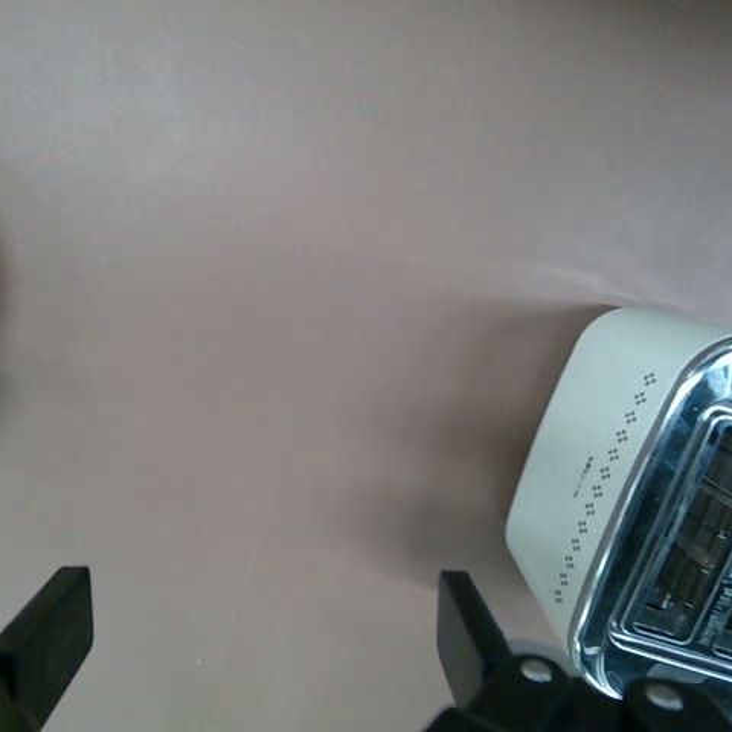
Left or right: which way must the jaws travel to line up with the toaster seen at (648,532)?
Easy: right.
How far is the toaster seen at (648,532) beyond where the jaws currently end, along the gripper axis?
Estimated 18.2 cm.
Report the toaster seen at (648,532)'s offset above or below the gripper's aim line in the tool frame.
Go 6.1 cm down.
